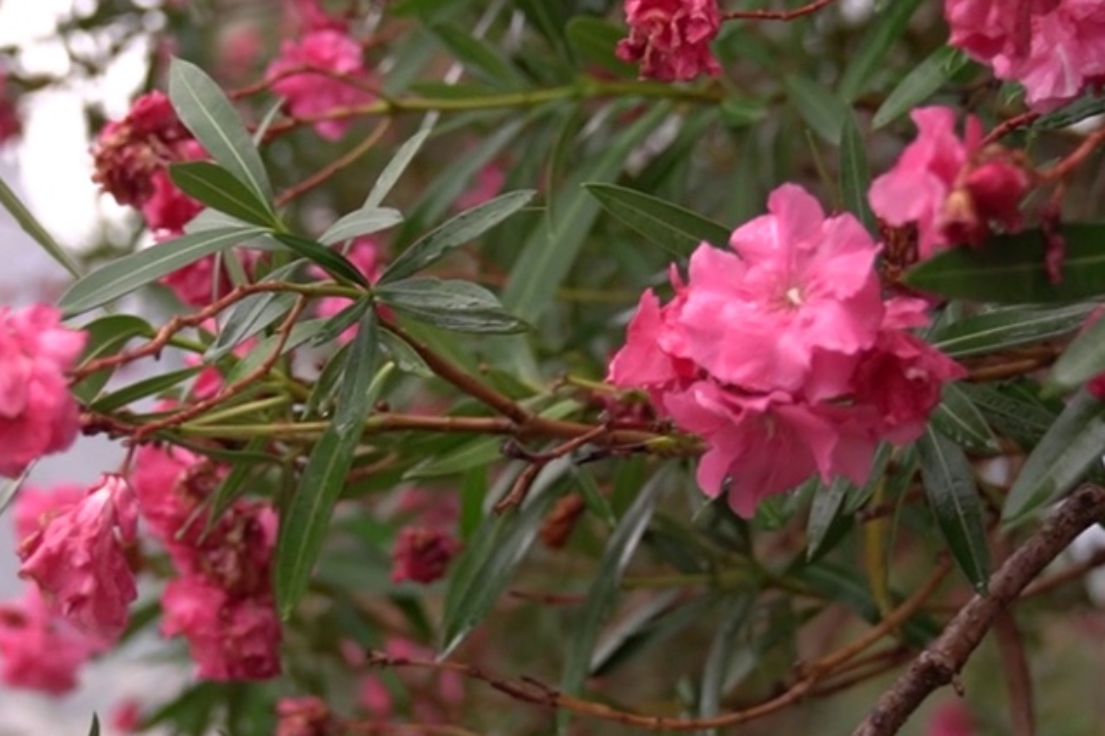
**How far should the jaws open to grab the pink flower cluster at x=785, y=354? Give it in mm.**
116 millimetres wide.

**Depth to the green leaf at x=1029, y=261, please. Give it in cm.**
It's roughly 84.2 centimetres from the lens.

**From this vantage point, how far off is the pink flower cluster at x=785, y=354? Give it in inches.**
Around 34.6 inches.

